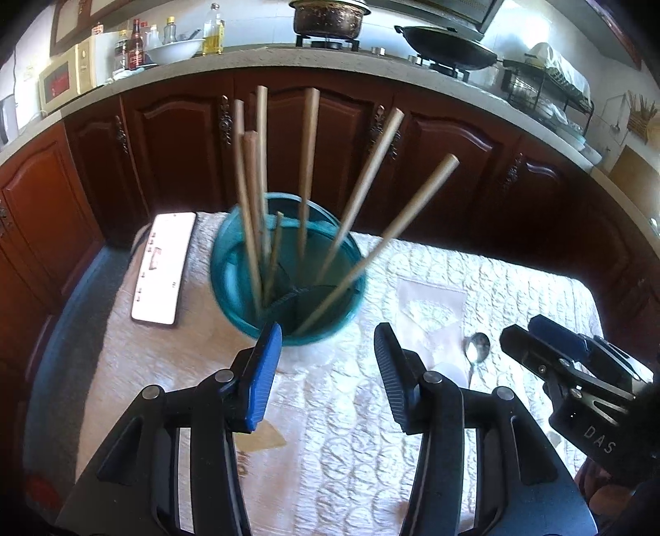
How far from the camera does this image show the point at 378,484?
17.2cm

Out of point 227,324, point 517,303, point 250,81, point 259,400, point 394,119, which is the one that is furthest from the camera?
point 250,81

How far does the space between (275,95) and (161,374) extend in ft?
2.01

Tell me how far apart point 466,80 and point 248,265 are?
972 mm

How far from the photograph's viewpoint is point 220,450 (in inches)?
1.86

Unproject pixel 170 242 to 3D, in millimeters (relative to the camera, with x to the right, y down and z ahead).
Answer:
(-207, -36, 290)

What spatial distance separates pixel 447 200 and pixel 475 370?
0.58 m

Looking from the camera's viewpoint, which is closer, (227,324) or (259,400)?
(259,400)

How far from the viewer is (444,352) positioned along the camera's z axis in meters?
0.28

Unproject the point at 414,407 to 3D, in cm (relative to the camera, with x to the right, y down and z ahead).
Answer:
(2.8, 4.4, 6.9)

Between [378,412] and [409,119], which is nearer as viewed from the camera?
[378,412]

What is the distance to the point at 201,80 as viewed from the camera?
45.6 centimetres

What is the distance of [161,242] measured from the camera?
0.29m

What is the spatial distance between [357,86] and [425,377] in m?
0.62

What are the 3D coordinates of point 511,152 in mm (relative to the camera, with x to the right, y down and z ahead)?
(540, -341, 537)

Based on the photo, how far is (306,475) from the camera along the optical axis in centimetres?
17.5

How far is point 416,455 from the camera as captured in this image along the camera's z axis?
0.19m

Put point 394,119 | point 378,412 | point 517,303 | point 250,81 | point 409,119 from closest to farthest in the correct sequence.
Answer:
point 394,119 → point 378,412 → point 517,303 → point 250,81 → point 409,119

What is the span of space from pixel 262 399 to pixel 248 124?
66.7 centimetres

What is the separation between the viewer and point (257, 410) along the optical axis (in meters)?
0.07

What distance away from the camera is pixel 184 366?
0.753 feet

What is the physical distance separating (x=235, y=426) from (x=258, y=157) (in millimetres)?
177

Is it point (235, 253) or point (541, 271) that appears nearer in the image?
point (235, 253)
